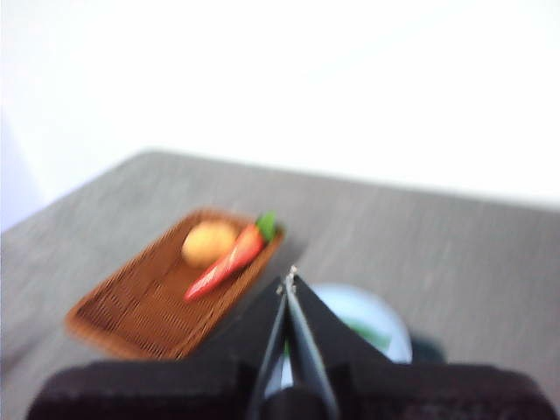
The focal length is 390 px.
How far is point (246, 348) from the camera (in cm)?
8.3
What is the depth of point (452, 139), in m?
0.754
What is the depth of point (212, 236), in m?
0.640
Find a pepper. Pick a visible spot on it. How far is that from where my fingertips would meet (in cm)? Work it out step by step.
Where the fingertips would meet: pixel (290, 303), depth: about 12.3 cm
Pepper: pixel (259, 232), depth: about 62.5 cm
Forward = object depth - fingertip depth = 62.5 - 12.3 = 50.2 cm
Right of the fingertips: about -4.5 cm
Down from the fingertips: about 0.8 cm
Total distance = sqrt(forward^2 + right^2 + down^2) = sqrt(50.2^2 + (-4.5)^2 + 0.8^2) = 50.4 cm
